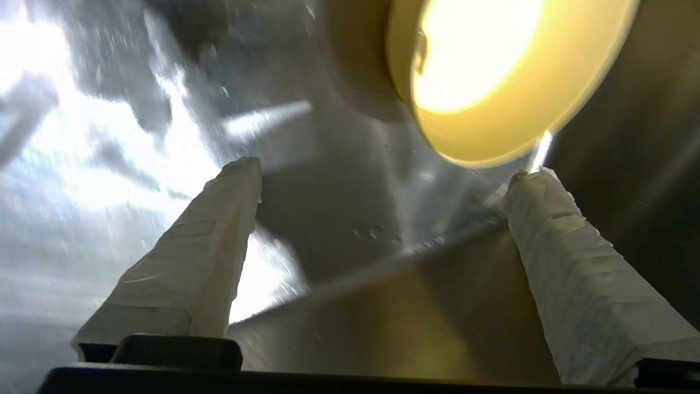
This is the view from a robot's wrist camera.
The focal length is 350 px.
Question: From where this photo was taken, how far away is the spot at (29, 297)?
Answer: 7.0 inches

Question: The spot at (234, 148) nearer to the lens than the spot at (464, 254)? Answer yes or no.
Answer: yes

Question: Guess how far the bowl at (492, 71) is from the lens.
Answer: 8.1 inches

Question: Depth reading at the spot at (77, 77)?
Answer: 5.5 inches

